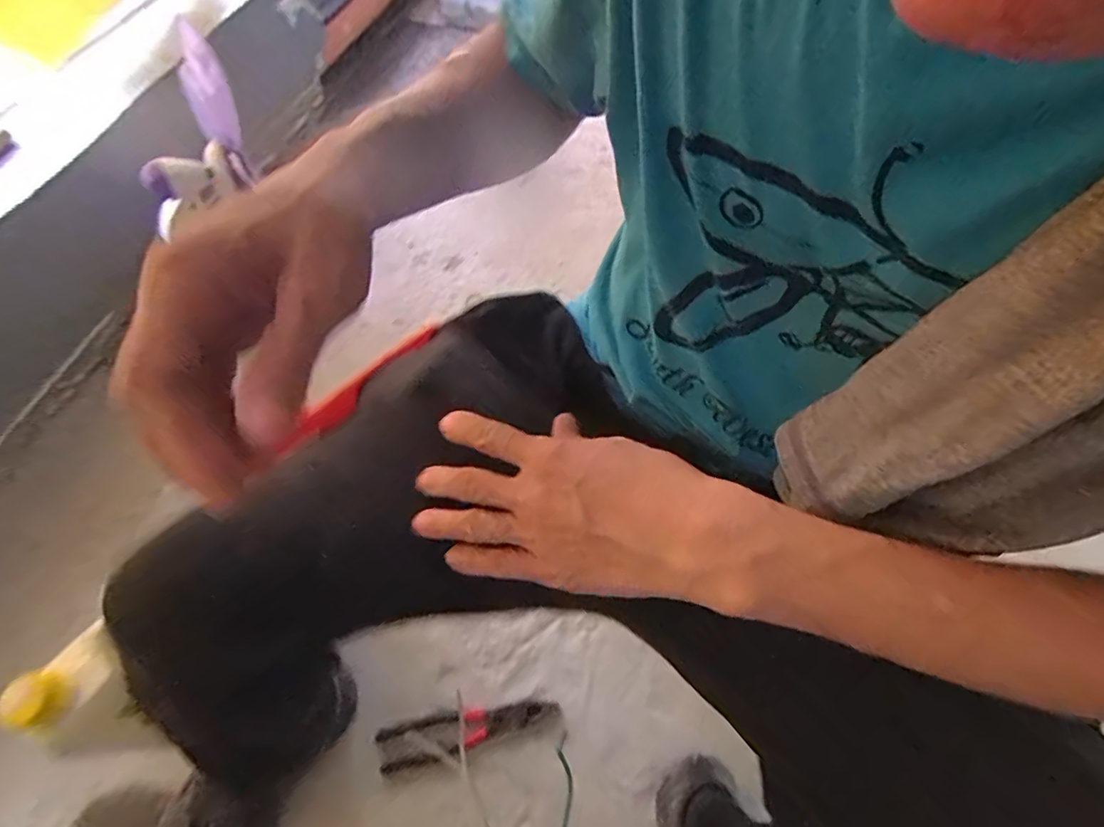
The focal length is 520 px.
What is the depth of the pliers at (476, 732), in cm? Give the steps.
Opposite edges: (378, 752), (560, 709)
True size across the view ≈ 23.3 cm
Apparent size = √((560 - 378)² + (752 - 709)²) = 187 px
Depth = focal length × true size / apparent size = 520 × 23.3 / 187 = 64.8 cm
